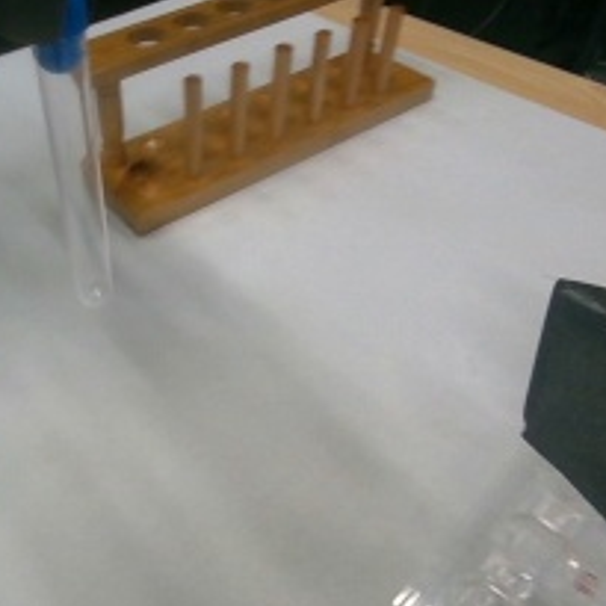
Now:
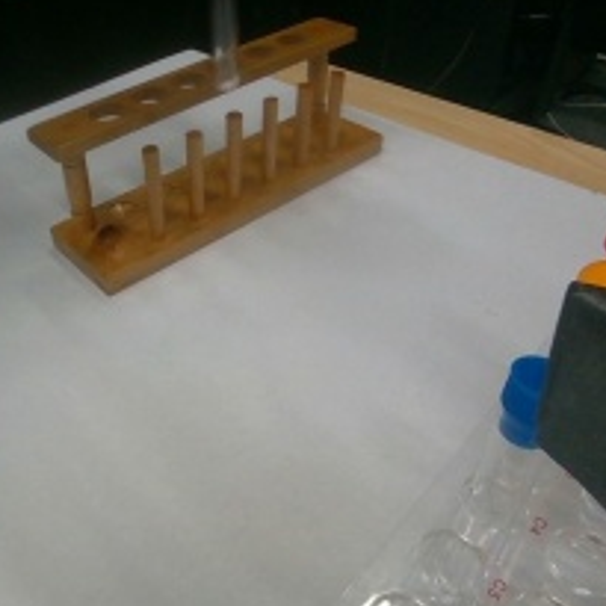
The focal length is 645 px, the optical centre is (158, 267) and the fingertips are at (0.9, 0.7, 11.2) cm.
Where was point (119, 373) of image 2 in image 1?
[149, 320]
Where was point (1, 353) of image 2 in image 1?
[24, 293]
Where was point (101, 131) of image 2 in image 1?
[139, 57]
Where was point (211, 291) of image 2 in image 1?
[249, 237]
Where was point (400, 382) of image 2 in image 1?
[451, 346]
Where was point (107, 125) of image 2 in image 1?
[146, 51]
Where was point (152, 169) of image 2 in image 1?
[193, 102]
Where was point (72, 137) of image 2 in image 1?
[107, 62]
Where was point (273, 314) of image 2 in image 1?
[314, 266]
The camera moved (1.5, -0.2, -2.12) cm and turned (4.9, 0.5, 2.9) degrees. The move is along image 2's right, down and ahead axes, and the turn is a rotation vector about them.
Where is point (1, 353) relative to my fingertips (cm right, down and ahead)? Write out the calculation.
Match in image 1: (24, 293)
Lens distortion: small
Corrected for the turn = (24, 293) rotated by (-4.9, -0.5, -2.9) degrees = (20, 356)
Disparity in x = 20 − 1 = 19 px
Pixels from centre = 20 − 158 = -138 px
Depth = (focal length × move right − pixels from centre × move ahead) ÷ disparity = (645 × 1.5 − (-138) × (-2.12)) ÷ 19 = (967.5 − 292.56) ÷ 19 = 674.94 ÷ 19 = 35.5 cm
Right of the camera = (x − centre x) × depth ÷ focal length = (1 − 158) × 35.5 ÷ 645 = -8.6 cm
Down from the camera = (y − centre y) × depth ÷ focal length = (353 − 267) × 35.5 ÷ 645 = 4.7 cm
Offset = (right, down, depth) − fingertips = (-8.6, 4.7, 35.5) − (0.9, 0.7, 11.2) = (-9.5, 4.0, 24.3) cm
Between the fingers? no
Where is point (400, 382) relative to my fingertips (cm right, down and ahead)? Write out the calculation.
Match in image 1: (451, 346)
Lens distortion: small
Corrected for the turn = (451, 346) rotated by (-4.9, -0.5, -2.9) degrees = (453, 387)
Disparity in x = 453 − 400 = 53 px
Pixels from centre = 453 − 158 = 295 px
Depth = (focal length × move right − pixels from centre × move ahead) ÷ disparity = (645 × 1.5 − 295 × (-2.12)) ÷ 53 = (967.5 − (-625.4)) ÷ 53 = 1592.9 ÷ 53 = 30.1 cm
Right of the camera = (x − centre x) × depth ÷ focal length = (400 − 158) × 30.1 ÷ 645 = 11.3 cm
Down from the camera = (y − centre y) × depth ÷ focal length = (382 − 267) × 30.1 ÷ 645 = 5.4 cm
Offset = (right, down, depth) − fingertips = (11.3, 5.4, 30.1) − (0.9, 0.7, 11.2) = (10.4, 4.7, 18.9) cm
Between the fingers? no
